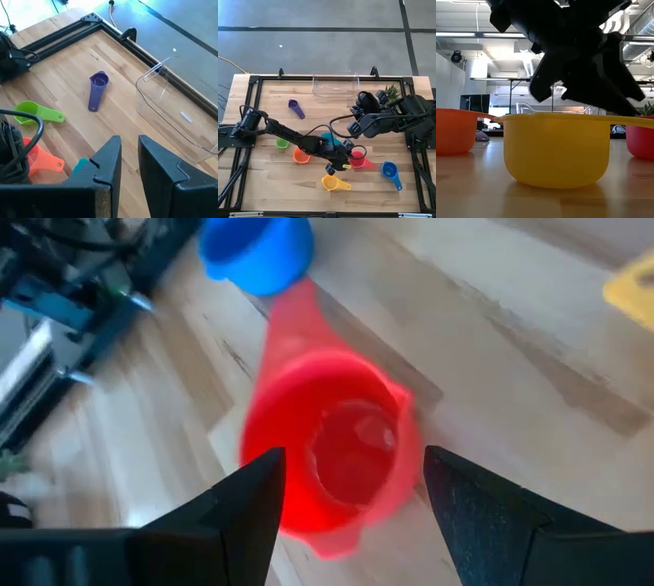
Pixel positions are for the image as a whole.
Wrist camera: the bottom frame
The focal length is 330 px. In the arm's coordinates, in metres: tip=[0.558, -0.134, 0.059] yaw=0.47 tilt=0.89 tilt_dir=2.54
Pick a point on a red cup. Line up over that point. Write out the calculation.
Red cup: at (332, 454)
Where the gripper would land: (412, 485)
Gap right in the image: about -0.043 m
Gap up in the image: about 0.021 m
Image right, in the arm's axes = (cos(yaw), sin(yaw)) = (cos(0.47), sin(0.47)) = (0.892, 0.453)
Image up, in the arm's axes = (-sin(yaw), cos(yaw)) = (-0.453, 0.892)
Move = gap right * image right + gap up * image up = -0.043 * (0.892, 0.453) + 0.021 * (-0.453, 0.892) = (-0.048, -0.001) m
Goal = tip + move = (0.558, -0.134) + (-0.048, -0.001) = (0.510, -0.135) m
Distance to move = sqrt((-0.048)^2 + (-0.001)^2) = 0.048 m
Lined up before the move (within 0.02 m)? 0.048 >= 0.02, so no
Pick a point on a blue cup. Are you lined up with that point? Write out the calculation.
Blue cup: at (255, 248)
Where the gripper would land: (412, 485)
Gap right in the image: about -0.070 m
Gap up in the image: about 0.145 m
Image right, in the arm's axes = (cos(yaw), sin(yaw)) = (cos(0.47), sin(0.47)) = (0.892, 0.453)
Image up, in the arm's axes = (-sin(yaw), cos(yaw)) = (-0.453, 0.892)
Move = gap right * image right + gap up * image up = -0.070 * (0.892, 0.453) + 0.145 * (-0.453, 0.892) = (-0.128, 0.098) m
Goal = tip + move = (0.558, -0.134) + (-0.128, 0.098) = (0.430, -0.036) m
Distance to move = sqrt((-0.128)^2 + 0.098^2) = 0.161 m
Lined up (within 0.02 m)? 0.161 >= 0.02, so no
